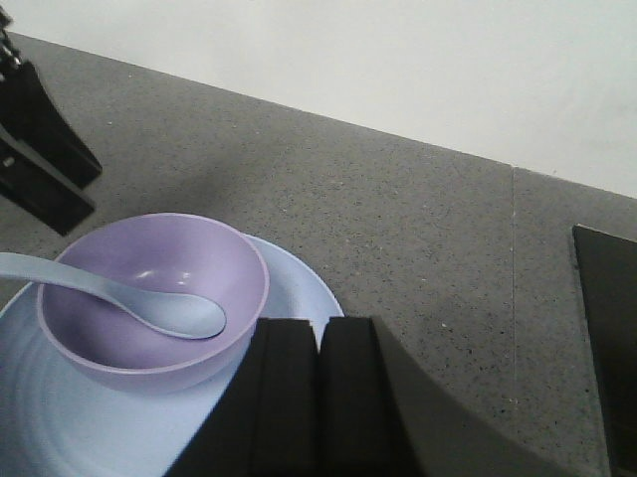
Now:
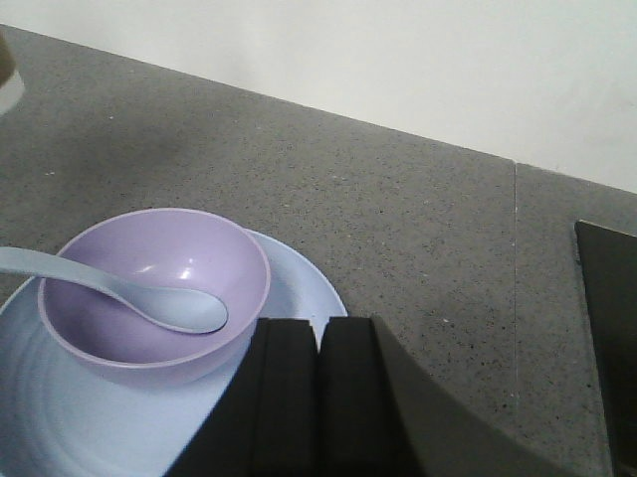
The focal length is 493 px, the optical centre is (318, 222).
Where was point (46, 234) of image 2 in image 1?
[44, 239]
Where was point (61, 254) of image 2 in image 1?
[59, 260]
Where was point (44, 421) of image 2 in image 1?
[42, 427]
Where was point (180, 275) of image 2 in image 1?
[179, 280]
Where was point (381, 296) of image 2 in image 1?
[380, 301]
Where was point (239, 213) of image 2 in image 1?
[238, 218]
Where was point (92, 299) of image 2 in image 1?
[90, 304]
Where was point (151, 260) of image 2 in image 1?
[150, 266]
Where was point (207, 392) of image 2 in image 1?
[205, 397]
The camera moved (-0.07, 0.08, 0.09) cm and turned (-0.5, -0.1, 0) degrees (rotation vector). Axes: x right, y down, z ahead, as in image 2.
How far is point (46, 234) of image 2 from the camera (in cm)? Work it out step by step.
In image 1: (44, 239)
Lens distortion: small
Without the rotation = (44, 239) rotated by (0.5, 0.1, 0) degrees = (45, 235)
Shift in x = 45 - 46 = -1 px, too small to triangulate
Estimated depth ≈ 40.4 cm
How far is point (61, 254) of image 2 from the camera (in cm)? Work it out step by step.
In image 1: (59, 260)
Lens distortion: small
Without the rotation = (59, 260) rotated by (0.5, 0.1, 0) degrees = (60, 256)
Shift in y = 256 - 254 = 2 px, too small to triangulate
Estimated depth ≈ 31.1 cm
